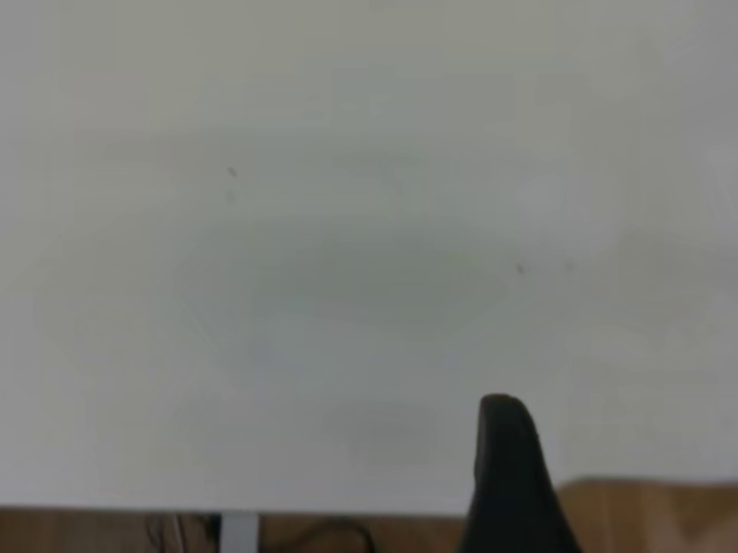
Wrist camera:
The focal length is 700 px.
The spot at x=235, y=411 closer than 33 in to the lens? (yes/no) yes
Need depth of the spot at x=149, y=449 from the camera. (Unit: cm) Close to 43.1 cm.
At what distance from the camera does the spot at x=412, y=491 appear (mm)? Approximately 430 mm.
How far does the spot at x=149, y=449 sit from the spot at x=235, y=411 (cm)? About 5.5 cm.
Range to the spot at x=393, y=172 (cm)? Its depth is about 50.4 cm.
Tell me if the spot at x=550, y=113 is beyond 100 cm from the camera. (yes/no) no
